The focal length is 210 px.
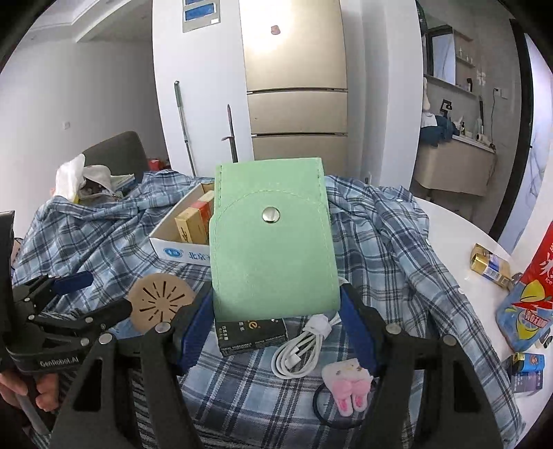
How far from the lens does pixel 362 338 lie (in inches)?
2.94

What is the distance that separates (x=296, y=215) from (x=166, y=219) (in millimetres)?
253

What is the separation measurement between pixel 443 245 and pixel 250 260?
337 mm

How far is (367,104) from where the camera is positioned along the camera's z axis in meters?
1.24

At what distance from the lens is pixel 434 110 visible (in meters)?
1.13

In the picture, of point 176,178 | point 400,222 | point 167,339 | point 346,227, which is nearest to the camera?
point 167,339

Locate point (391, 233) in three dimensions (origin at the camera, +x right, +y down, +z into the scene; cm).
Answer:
(15.5, 0.4, 25.4)

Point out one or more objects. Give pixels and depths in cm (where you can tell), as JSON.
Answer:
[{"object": "black box", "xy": [252, 333], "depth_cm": 17.3}, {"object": "pink-and-white plush hair tie", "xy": [346, 385]}, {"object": "coiled white cable", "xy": [301, 352]}, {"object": "green felt pouch", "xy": [273, 242], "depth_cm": 11.6}]

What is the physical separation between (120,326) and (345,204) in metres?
0.38

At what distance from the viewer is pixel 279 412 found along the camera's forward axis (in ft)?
0.41

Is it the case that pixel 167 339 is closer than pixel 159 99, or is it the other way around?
pixel 167 339

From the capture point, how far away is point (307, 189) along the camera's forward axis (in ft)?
0.41

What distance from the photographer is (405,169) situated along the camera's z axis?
3.721ft

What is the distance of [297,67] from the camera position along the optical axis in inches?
32.48

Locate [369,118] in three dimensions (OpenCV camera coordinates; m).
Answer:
(0.677, -0.808, 1.272)

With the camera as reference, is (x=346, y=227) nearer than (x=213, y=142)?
Yes

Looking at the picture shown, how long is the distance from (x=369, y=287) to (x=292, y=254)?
150mm

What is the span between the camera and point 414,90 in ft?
2.70
